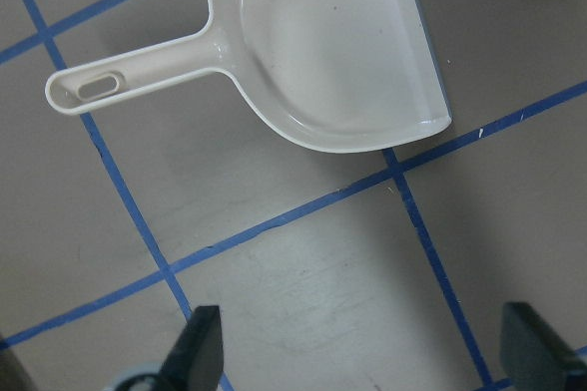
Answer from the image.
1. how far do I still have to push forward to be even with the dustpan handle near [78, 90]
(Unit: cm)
20.0 centimeters.
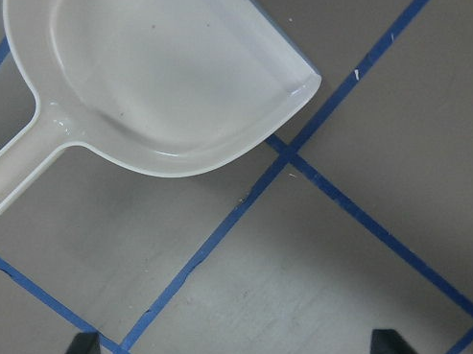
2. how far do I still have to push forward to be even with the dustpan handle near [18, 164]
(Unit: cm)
17.1 centimeters.
